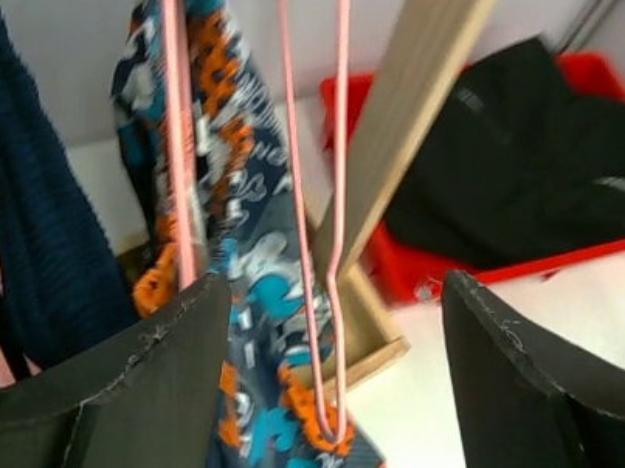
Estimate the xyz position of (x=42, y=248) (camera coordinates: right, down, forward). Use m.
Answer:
(-0.110, 0.006, 0.253)

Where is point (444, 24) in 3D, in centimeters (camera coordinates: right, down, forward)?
(7.3, -11.6, 32.8)

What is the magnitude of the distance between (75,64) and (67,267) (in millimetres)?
420

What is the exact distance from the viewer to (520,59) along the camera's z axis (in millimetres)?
758

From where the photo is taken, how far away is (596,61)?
0.839m

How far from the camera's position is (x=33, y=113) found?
0.256 m

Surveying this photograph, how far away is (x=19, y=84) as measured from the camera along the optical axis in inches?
9.96

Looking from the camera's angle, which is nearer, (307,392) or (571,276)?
(307,392)

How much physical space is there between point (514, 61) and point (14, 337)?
26.88 inches

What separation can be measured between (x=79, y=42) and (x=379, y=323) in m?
0.402

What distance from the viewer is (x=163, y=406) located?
100 mm

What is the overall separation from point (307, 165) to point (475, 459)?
0.648m

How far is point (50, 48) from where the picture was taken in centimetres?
57.5

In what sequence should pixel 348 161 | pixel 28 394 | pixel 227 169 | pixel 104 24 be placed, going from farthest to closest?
pixel 104 24 → pixel 348 161 → pixel 227 169 → pixel 28 394

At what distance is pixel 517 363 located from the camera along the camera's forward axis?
0.090 meters

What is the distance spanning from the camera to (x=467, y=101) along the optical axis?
73.3 cm

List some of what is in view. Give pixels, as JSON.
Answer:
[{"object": "thin pink wire hanger", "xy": [341, 146]}]

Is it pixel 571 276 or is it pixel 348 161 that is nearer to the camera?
pixel 348 161
